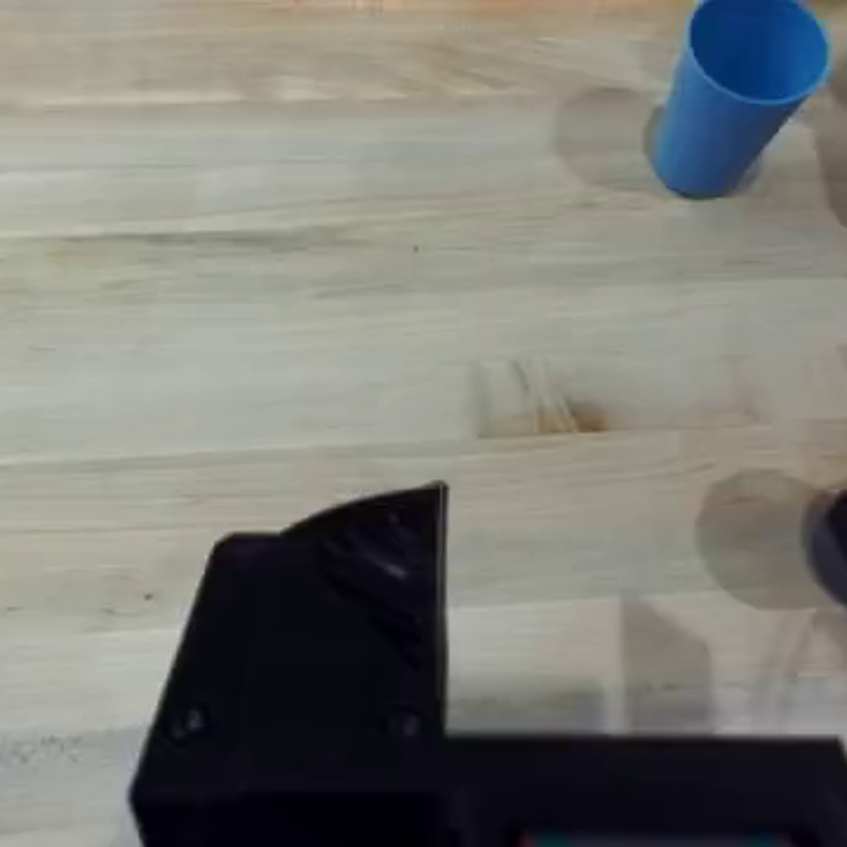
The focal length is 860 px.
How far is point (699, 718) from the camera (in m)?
0.44
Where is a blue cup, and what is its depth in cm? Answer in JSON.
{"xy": [754, 62], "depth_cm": 49.2}
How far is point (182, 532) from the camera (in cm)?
45.4
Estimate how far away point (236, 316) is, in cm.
49.4
